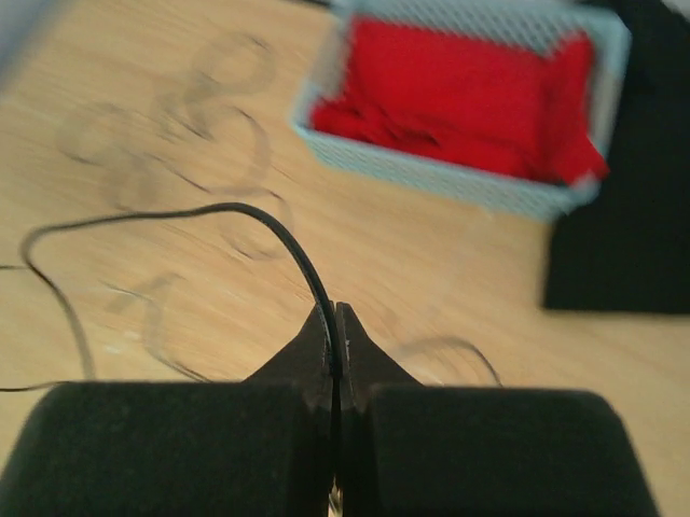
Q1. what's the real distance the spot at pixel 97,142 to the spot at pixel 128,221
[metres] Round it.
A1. 0.14 m

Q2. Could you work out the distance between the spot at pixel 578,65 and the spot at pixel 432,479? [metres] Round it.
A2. 0.51 m

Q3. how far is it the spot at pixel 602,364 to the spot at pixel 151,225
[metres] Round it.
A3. 0.52 m

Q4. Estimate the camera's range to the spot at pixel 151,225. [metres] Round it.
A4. 0.52 m

